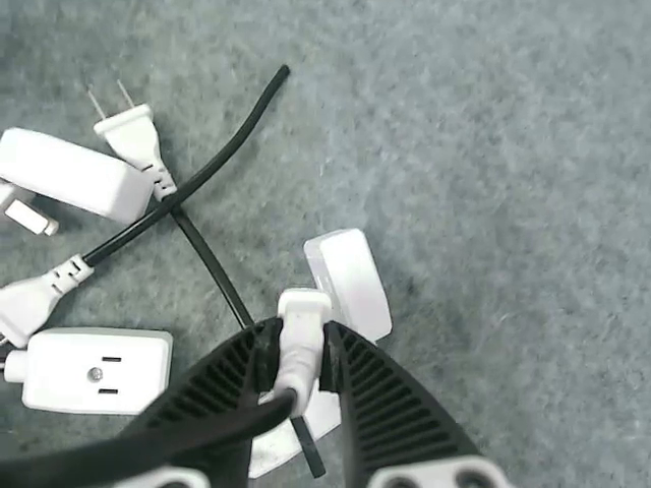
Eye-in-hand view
Quick one: depth of point <581, 215>? Tell me briefly.
About 250 mm.
depth of point <472, 201>
Tell me briefly.
235 mm or so.
I'm trying to figure out if point <36, 402> or point <205, 319> is closer to the camera. Which? Tell me briefly.
Point <36, 402> is closest.
Along the viewing direction, how far away is point <553, 65>? Tell me briefly.
248 mm from the camera.
distance from camera to point <609, 261>? Tell me briefly.
It's about 253 mm away.
Tell me how far it is between point <592, 224> and point <36, 402>. Tell me briefly.
The distance is about 274 mm.
